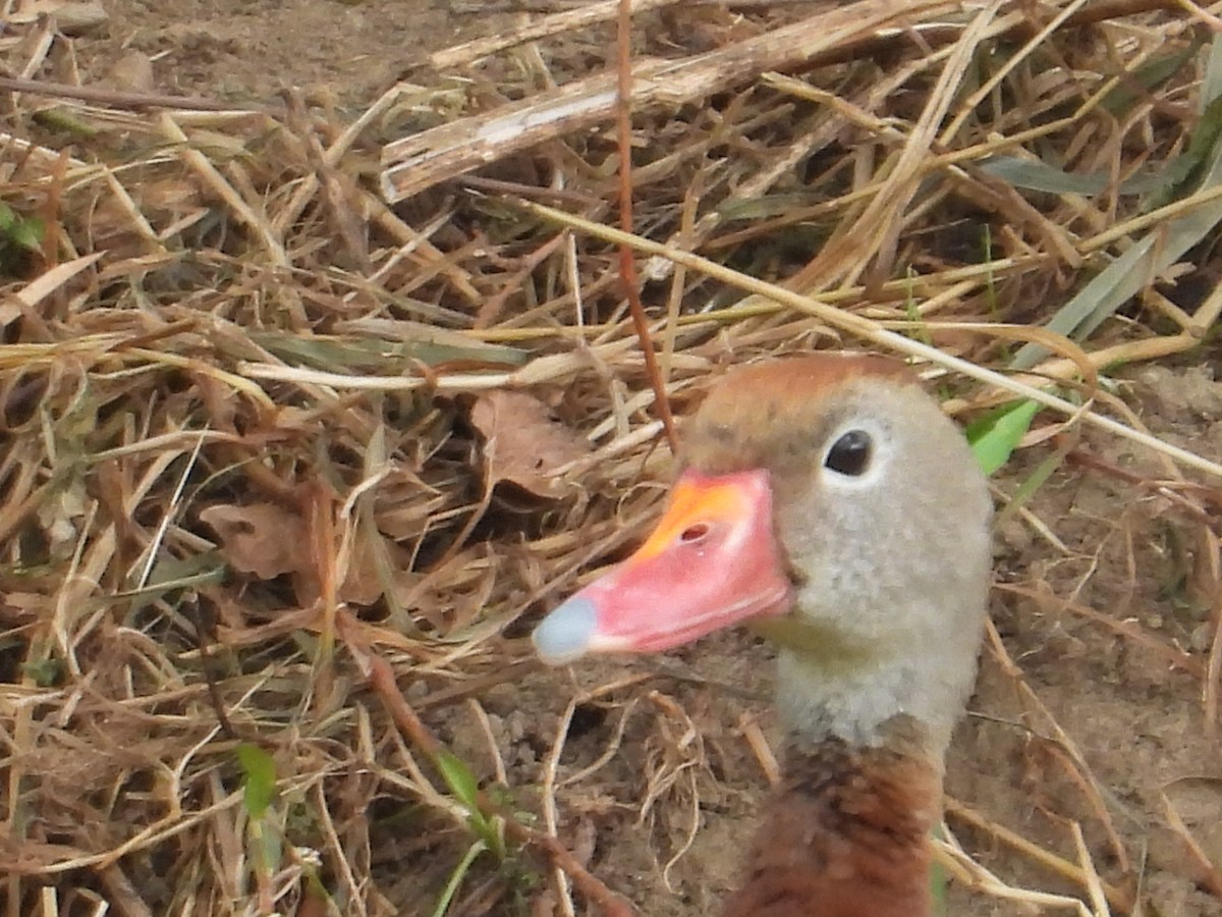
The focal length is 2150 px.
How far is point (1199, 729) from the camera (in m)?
0.409
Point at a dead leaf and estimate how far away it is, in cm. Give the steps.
Position in the image: (292, 554)
Edges: (200, 518), (411, 588)
Apparent size = √((411 - 200)² + (588 - 518)²) = 222 px
Actual size ≈ 4.4 cm
Depth = focal length × actual size / apparent size = 2150 × 4.4 / 222 = 42.6 cm
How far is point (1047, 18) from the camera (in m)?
0.479
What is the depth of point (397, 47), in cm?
53.4
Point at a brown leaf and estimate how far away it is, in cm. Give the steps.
Position in the image: (524, 440)
Edges: (477, 398), (560, 482)
Apparent size = √((560 - 477)² + (482 - 398)²) = 118 px
Actual size ≈ 2.4 cm
Depth = focal length × actual size / apparent size = 2150 × 2.4 / 118 = 43.7 cm
